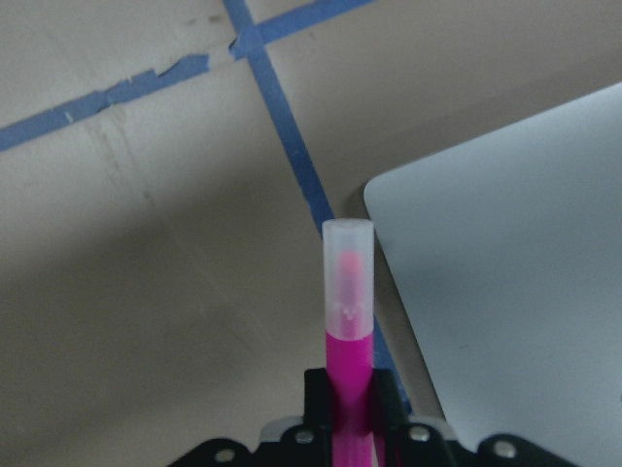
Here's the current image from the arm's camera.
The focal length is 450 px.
**What's the depth of the surface at (x=84, y=78) in this frame?
A. 20.1 cm B. 11.3 cm C. 35.8 cm**
A

**Where along the depth axis is the surface at (x=65, y=378), counting from the camera?
A. 22.0 cm B. 12.3 cm**
A

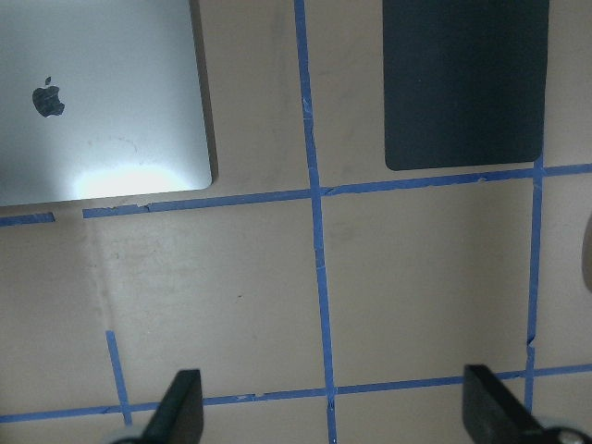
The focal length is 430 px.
**What's the depth of the surface at (x=263, y=309) in this frame?
A. 103.6 cm B. 49.0 cm**
B

**Where along the depth axis is the surface at (x=345, y=162), counting from the camera?
A. 26.5 cm B. 45.2 cm**
B

